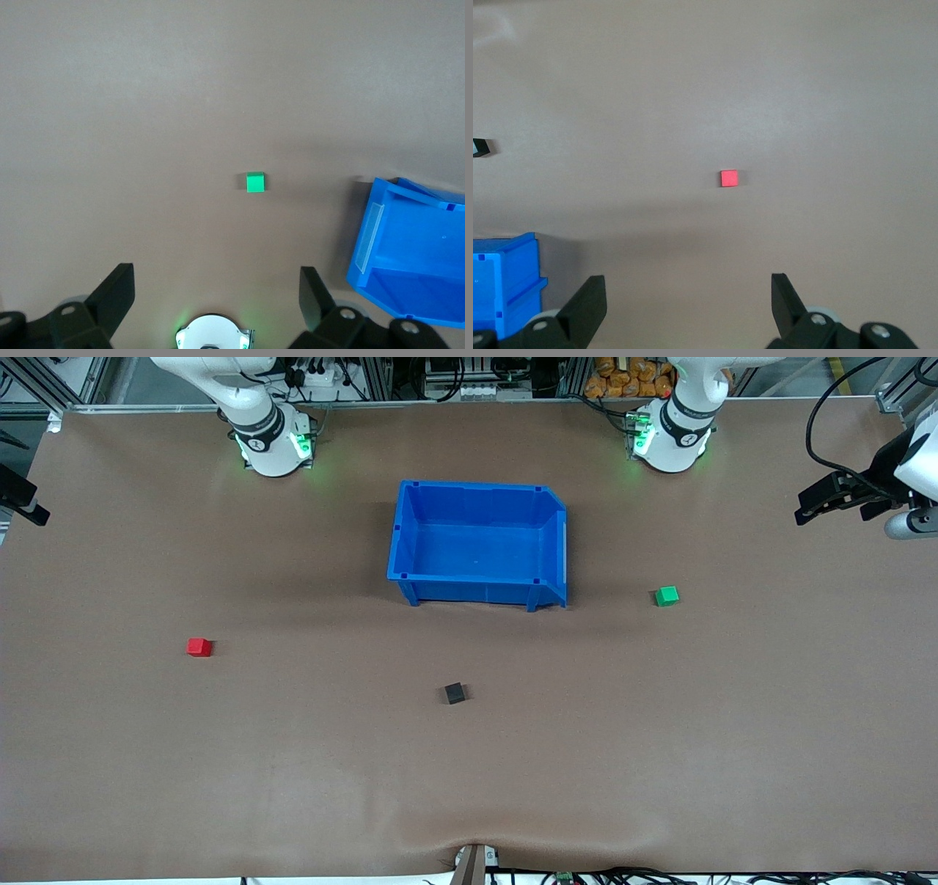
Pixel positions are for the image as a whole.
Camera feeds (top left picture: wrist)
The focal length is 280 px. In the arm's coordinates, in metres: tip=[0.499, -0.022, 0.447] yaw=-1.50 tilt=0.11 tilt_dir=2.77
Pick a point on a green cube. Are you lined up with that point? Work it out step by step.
Green cube: at (256, 182)
Where the gripper would land: (239, 167)
Gap right in the image ≈ 0.034 m
Gap up in the image ≈ -0.027 m
Image right, in the arm's axes = (cos(yaw), sin(yaw)) = (cos(-1.50), sin(-1.50)) = (0.071, -0.997)
Image up, in the arm's axes = (-sin(yaw), cos(yaw)) = (0.997, 0.071)
Move = gap right × image right + gap up × image up = 0.034 × (0.071, -0.997) + (-0.027) × (0.997, 0.071) = (-0.025, -0.036) m
New position = tip + move = (0.499, -0.022) + (-0.025, -0.036) = (0.474, -0.058) m
Length of the move = √((-0.025)² + (-0.036)²) = 0.044 m
Lined up (within 0.02 m)? 0.044 ≥ 0.02, so no
